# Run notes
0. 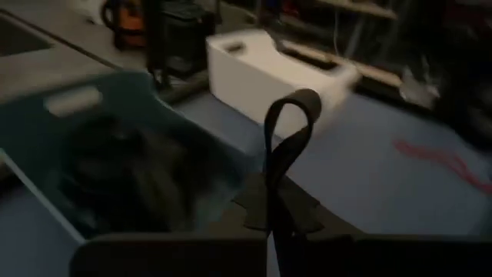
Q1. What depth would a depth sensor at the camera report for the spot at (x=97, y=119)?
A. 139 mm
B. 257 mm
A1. B. 257 mm

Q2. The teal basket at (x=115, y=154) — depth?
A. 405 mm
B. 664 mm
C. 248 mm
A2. C. 248 mm

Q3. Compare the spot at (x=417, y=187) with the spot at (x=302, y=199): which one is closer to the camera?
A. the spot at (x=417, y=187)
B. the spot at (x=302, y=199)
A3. B. the spot at (x=302, y=199)

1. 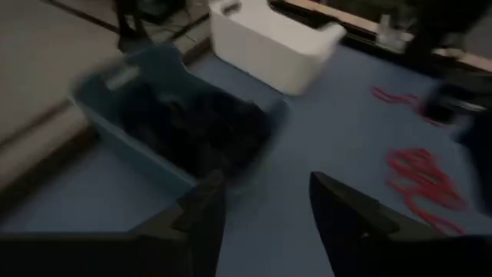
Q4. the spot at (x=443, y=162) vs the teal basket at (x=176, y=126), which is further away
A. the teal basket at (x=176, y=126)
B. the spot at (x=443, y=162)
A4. B. the spot at (x=443, y=162)

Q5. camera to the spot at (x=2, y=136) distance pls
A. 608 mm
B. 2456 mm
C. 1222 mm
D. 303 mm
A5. C. 1222 mm

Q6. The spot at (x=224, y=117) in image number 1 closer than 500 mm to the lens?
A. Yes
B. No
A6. A. Yes

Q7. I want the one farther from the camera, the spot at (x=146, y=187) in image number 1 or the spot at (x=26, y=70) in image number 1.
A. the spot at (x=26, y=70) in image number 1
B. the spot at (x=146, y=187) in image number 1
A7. A. the spot at (x=26, y=70) in image number 1

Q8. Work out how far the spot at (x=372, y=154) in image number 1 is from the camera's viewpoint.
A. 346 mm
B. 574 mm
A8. A. 346 mm

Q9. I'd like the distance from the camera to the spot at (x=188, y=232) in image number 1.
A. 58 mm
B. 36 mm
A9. A. 58 mm

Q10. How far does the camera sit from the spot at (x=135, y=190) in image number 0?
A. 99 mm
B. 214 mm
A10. B. 214 mm

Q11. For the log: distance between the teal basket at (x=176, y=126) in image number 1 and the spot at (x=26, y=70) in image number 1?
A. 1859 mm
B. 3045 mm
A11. A. 1859 mm

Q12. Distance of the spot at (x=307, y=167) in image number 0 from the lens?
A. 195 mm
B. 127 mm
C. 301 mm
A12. C. 301 mm

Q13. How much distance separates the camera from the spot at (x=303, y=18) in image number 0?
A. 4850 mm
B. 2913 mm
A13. B. 2913 mm

